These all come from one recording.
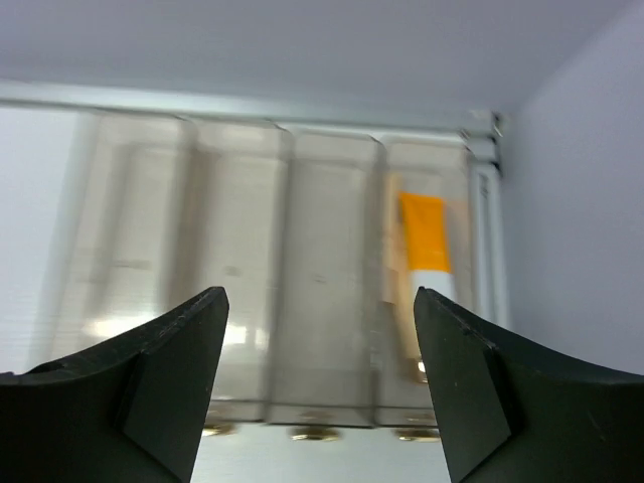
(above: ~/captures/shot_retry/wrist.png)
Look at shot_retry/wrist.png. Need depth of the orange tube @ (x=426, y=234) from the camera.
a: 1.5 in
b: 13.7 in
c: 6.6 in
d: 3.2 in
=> b: 13.7 in
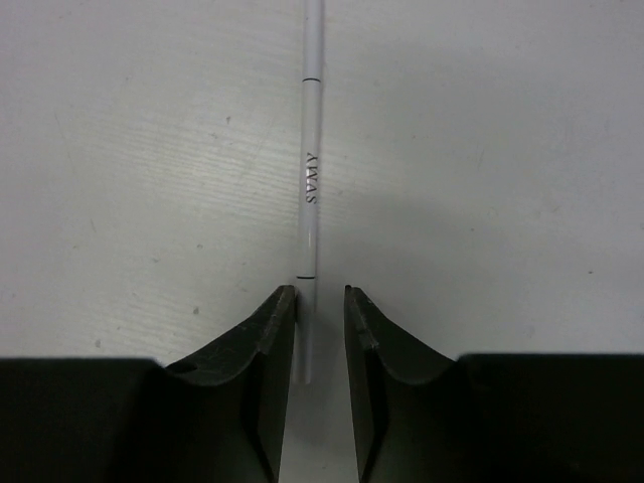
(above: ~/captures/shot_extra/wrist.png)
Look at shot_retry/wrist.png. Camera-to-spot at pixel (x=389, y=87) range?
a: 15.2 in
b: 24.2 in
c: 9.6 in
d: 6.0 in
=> a: 15.2 in
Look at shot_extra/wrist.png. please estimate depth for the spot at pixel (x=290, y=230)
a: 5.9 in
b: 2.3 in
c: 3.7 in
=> a: 5.9 in
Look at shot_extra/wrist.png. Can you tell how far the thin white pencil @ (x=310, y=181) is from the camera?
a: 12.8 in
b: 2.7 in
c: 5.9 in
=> c: 5.9 in
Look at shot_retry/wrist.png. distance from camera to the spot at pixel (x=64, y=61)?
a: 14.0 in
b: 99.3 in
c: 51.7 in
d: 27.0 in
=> a: 14.0 in
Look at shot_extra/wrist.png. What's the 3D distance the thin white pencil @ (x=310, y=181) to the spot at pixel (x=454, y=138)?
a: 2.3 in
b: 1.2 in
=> a: 2.3 in
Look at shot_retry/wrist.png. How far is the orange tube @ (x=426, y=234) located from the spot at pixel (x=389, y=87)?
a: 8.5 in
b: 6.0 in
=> b: 6.0 in
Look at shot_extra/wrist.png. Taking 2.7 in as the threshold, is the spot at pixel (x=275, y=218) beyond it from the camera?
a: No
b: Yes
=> b: Yes
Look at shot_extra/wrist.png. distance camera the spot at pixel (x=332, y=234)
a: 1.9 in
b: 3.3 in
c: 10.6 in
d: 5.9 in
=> d: 5.9 in
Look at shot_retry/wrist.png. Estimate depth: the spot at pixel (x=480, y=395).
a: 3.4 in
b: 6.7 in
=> a: 3.4 in
